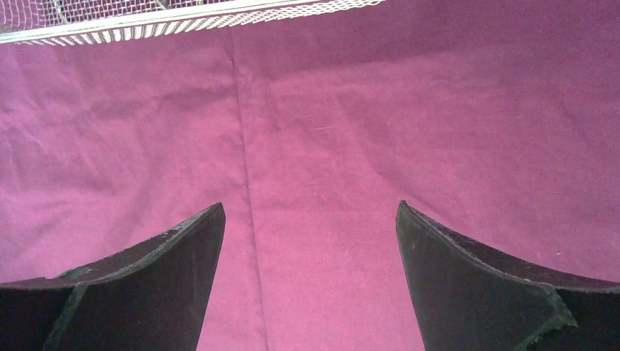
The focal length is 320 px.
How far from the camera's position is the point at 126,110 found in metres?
0.301

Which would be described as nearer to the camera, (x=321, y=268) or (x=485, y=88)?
(x=485, y=88)

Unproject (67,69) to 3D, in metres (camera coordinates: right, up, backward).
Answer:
(-0.242, 0.105, -0.308)

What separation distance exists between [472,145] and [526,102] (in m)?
0.042

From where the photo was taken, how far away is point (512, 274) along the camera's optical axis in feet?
0.231

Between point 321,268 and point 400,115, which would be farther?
point 321,268

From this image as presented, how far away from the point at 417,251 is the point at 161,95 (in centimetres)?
26.5

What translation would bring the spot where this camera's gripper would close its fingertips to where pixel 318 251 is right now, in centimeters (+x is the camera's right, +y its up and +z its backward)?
(0.7, -5.1, -13.1)

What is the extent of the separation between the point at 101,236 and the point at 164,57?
217 mm

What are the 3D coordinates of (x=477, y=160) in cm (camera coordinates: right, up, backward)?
(11.8, 1.1, -22.6)

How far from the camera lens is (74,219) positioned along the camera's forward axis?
357 millimetres

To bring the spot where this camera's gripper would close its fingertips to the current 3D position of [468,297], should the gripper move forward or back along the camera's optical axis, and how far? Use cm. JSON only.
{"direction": "back", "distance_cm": 6.9}

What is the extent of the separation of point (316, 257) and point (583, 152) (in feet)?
0.691

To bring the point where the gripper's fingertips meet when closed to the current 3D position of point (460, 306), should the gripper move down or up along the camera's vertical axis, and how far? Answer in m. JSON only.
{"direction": "down", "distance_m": 0.019}

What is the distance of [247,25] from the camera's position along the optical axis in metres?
0.248

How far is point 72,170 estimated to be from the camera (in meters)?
0.340

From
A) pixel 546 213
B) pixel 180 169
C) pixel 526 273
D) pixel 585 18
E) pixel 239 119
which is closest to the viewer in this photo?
pixel 526 273

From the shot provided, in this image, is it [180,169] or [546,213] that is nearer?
[546,213]

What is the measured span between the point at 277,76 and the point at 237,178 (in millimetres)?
97

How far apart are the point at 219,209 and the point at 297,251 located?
15.6 cm

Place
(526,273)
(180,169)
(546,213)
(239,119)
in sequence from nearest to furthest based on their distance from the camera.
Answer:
1. (526,273)
2. (546,213)
3. (239,119)
4. (180,169)

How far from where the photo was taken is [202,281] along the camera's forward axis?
118 mm

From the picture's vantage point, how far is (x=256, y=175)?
27.9cm

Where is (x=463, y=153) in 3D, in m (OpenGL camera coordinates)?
(0.110, 0.016, -0.227)

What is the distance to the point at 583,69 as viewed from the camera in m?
0.195

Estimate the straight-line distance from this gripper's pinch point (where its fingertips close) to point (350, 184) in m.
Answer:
0.113

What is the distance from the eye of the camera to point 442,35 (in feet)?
0.696
